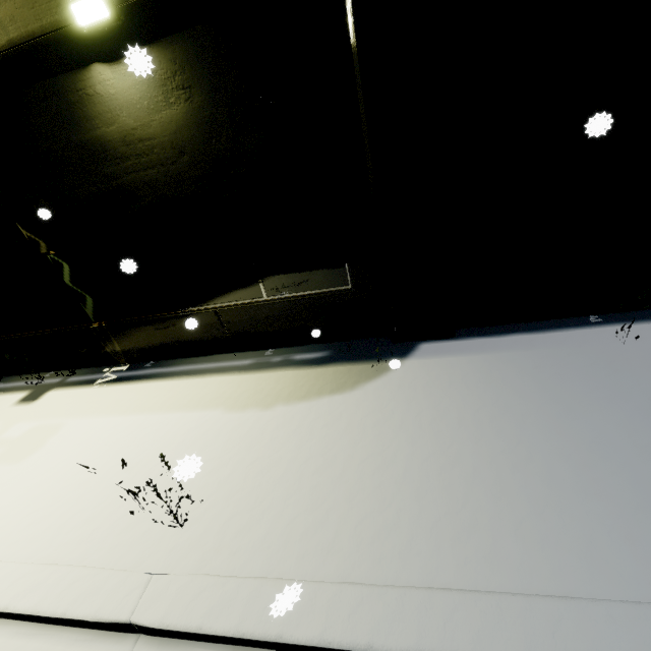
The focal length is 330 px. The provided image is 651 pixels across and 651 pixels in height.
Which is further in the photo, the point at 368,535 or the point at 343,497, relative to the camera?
the point at 343,497

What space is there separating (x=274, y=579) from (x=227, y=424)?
2.13 m

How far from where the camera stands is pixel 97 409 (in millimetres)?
5414

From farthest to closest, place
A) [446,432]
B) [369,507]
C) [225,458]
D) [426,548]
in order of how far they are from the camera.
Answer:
[225,458], [446,432], [369,507], [426,548]

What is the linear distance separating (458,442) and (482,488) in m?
0.52

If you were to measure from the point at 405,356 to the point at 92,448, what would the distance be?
15.3 ft

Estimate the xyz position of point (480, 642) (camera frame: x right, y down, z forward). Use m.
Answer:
(0.98, 2.00, 2.06)

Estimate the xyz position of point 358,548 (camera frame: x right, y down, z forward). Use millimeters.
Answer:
(275, 1858, 2709)

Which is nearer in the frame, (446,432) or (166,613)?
(166,613)

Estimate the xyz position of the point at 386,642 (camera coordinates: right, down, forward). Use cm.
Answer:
(40, 210, 215)

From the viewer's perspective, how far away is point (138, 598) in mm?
2711

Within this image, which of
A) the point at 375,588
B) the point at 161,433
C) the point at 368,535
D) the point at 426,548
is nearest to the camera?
the point at 375,588

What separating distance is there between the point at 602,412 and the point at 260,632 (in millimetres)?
3711

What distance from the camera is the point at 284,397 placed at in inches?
184

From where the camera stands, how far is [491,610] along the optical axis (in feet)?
7.11

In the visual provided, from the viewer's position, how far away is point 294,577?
2.63 meters

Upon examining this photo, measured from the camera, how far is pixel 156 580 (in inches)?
110

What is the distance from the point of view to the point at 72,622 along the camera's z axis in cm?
277

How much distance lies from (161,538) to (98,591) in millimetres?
555

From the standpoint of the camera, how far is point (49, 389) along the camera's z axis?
21.1 ft

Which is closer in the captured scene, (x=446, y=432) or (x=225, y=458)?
(x=446, y=432)

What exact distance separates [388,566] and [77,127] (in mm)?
6455

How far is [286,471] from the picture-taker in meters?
3.53
